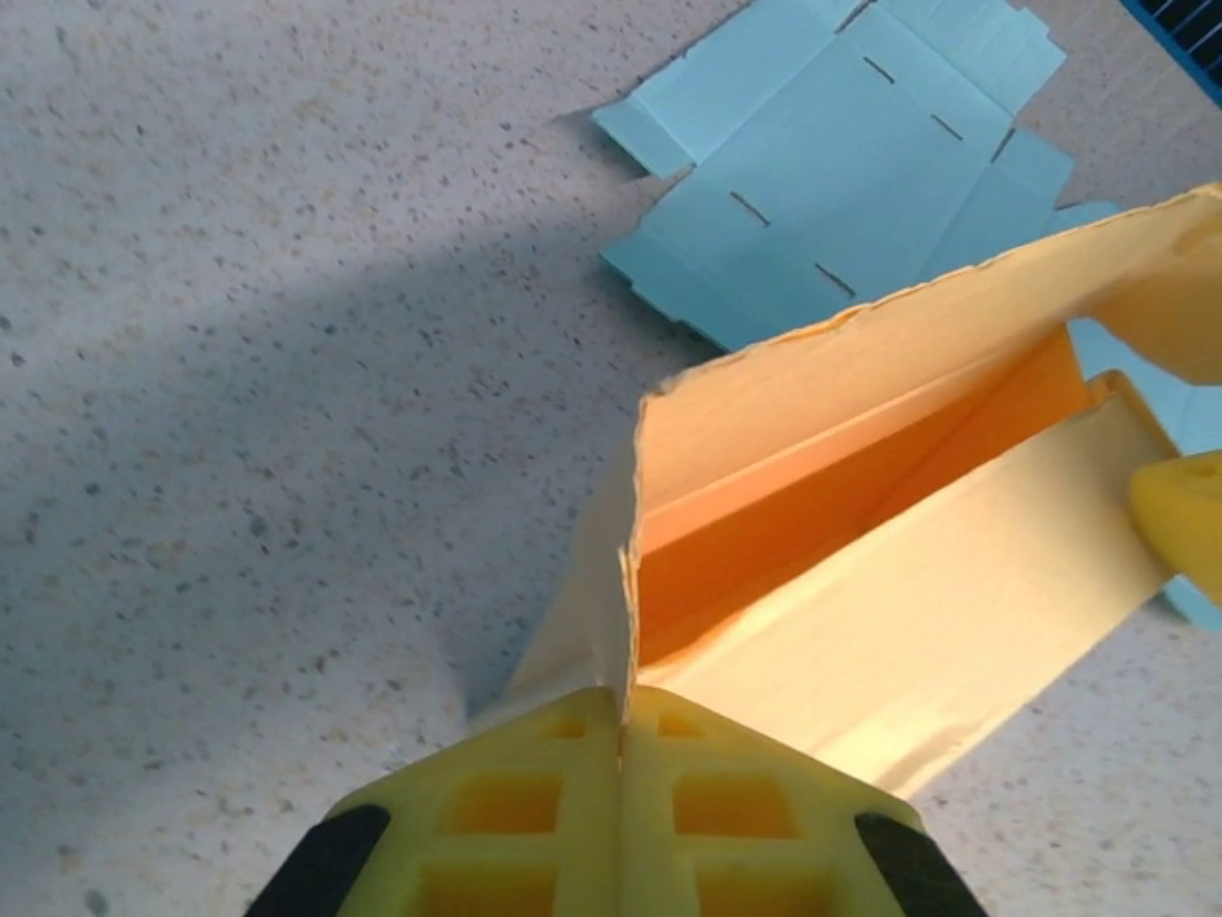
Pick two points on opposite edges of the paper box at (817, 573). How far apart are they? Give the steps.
Actual size ~ 16.7 cm
Edge pixels: (508, 687), (1171, 444)
Size in pixels = sqrt((1171 - 508)**2 + (687 - 444)**2) = 706 px
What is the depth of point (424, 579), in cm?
20.1
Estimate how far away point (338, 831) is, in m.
0.060
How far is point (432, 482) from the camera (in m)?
0.212
